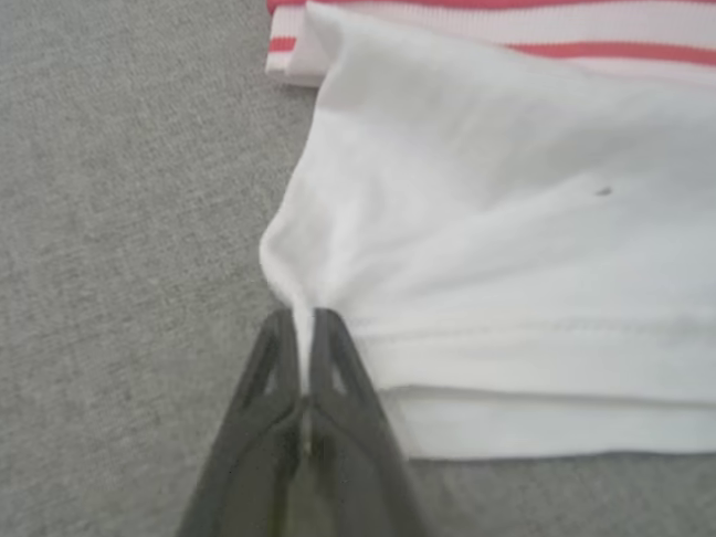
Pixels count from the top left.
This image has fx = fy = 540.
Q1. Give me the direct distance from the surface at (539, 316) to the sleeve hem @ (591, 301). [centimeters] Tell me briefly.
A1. roughly 1.0 centimeters

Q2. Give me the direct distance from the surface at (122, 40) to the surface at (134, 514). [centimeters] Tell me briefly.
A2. roughly 12.4 centimeters

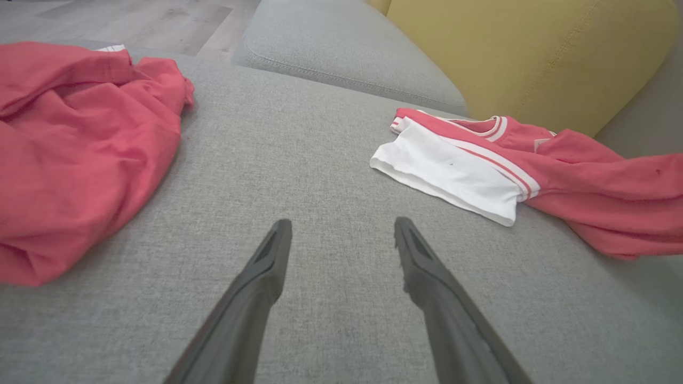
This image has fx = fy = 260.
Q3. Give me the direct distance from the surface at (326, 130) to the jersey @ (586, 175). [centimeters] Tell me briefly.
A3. roughly 25.4 centimeters

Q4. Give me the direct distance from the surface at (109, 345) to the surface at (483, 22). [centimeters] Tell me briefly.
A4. roughly 91.8 centimeters

